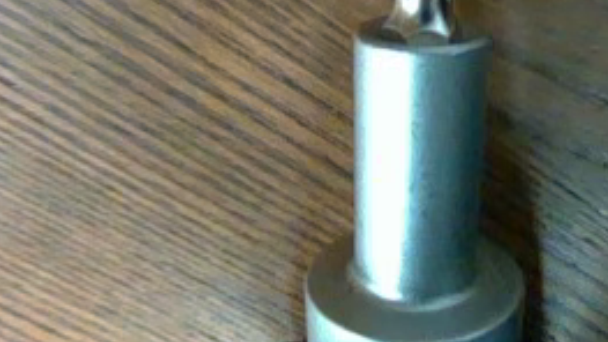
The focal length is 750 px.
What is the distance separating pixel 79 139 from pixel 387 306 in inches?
1.69

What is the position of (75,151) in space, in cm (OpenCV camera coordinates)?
(-2.7, -0.3, 9.5)

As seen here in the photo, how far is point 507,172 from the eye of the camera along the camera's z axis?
3.46 inches

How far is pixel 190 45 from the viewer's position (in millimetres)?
86

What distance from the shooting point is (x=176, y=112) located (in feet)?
0.296

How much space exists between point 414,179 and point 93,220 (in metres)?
0.047

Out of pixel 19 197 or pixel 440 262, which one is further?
pixel 19 197

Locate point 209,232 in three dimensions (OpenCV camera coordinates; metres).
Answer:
(-0.011, 0.008, 0.098)

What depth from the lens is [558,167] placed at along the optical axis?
3.43 inches

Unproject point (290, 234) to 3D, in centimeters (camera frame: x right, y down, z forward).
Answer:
(-0.1, 0.8, 9.7)

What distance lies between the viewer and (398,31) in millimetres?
67

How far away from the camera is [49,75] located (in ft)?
0.295

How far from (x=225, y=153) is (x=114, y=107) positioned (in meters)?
0.014

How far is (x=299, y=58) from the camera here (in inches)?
3.35

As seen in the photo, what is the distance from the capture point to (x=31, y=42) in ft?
0.290

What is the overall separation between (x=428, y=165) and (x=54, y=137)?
1.89 inches

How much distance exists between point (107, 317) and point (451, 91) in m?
0.062

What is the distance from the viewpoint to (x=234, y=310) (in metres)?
0.104

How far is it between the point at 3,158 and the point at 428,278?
2.14 inches

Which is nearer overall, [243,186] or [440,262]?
[440,262]
